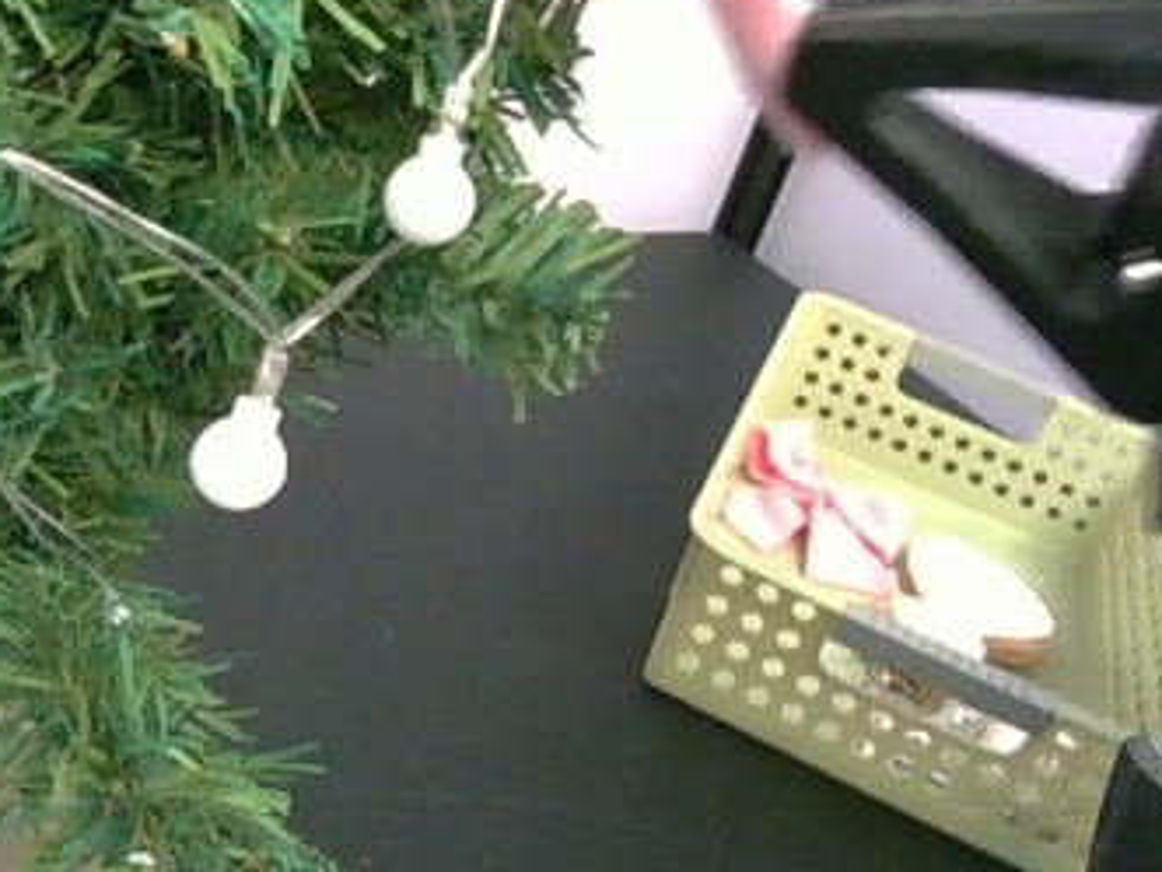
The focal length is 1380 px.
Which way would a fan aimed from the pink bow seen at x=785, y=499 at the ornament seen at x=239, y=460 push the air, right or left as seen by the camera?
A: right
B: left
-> B
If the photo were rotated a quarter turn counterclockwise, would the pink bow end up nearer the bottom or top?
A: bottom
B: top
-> B
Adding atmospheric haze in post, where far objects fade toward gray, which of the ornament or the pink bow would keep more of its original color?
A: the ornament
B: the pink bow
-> A
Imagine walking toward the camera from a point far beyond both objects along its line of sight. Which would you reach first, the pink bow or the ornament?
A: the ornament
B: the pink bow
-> B
